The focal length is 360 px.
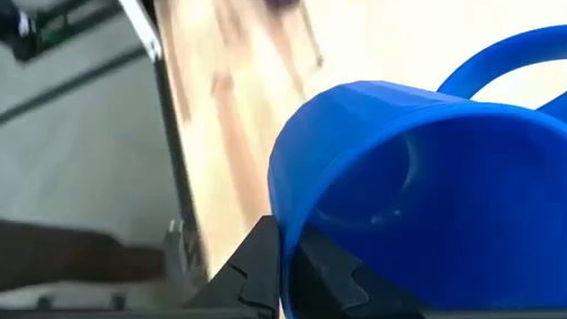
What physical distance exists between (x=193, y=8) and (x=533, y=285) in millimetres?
571

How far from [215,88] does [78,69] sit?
163.4cm

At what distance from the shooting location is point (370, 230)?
163 mm

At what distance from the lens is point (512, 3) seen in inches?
17.53

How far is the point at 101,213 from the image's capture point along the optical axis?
1540mm

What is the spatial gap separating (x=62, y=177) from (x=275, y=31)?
156.5 centimetres

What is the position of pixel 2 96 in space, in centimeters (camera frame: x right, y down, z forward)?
(-156.4, -35.1, 190.5)

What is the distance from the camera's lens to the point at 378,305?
0.200 ft

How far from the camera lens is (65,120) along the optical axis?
1735 millimetres

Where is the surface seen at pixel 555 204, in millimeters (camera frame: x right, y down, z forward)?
(86, 14, 120)

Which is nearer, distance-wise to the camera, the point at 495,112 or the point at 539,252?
the point at 495,112

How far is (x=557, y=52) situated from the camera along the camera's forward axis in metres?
0.135

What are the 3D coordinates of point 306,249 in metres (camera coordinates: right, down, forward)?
(0.005, 0.021, 0.084)

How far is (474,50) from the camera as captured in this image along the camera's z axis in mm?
441

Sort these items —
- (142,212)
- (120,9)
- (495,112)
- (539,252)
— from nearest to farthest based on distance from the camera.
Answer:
(495,112)
(539,252)
(120,9)
(142,212)

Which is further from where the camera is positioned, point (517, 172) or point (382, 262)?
point (382, 262)

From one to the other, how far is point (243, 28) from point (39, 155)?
5.499ft

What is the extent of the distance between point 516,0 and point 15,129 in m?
2.181

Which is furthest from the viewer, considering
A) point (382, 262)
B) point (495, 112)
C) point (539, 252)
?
point (382, 262)

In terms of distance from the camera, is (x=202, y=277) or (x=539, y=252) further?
(x=202, y=277)

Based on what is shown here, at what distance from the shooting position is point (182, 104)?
0.530m

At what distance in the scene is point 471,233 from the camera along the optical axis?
14.4 centimetres

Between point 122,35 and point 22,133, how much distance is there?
0.741m
